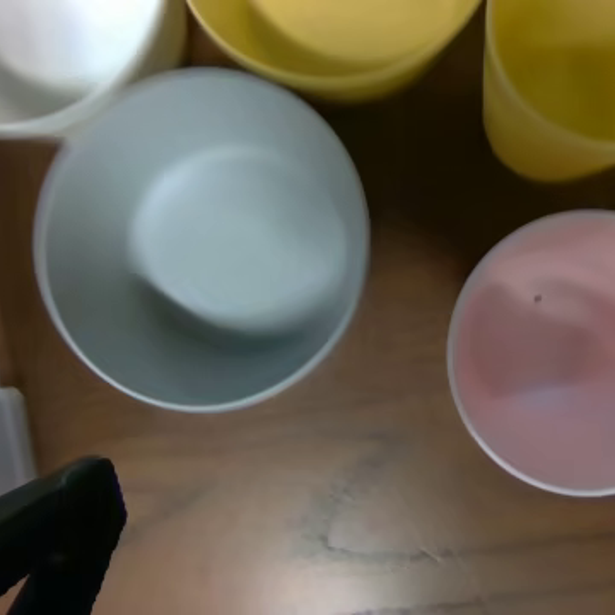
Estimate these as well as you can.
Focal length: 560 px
Query: hmm, the yellow cup at [612, 70]... left of my hand or right? Reply in plain English.
Result: Right, I think.
Query: How much does the wrist need to advance for the fingertips to be even with the yellow cup at [612, 70]? Reply in plain English.
Result: Roughly 17.7 cm.
Query: In the gripper's own coordinates, how far up or down is the yellow cup at [612, 70] from its approach axis? Reply in plain English.
Result: Offset is 6.5 cm up.
